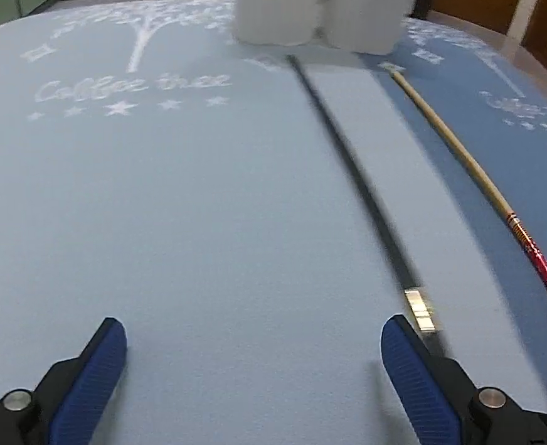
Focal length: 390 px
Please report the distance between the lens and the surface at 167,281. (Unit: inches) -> 5.5
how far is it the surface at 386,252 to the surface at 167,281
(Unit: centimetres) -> 9.2
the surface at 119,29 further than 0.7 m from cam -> Nope.
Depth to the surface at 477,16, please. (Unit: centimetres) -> 225.0
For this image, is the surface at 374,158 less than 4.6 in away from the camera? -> Nope.
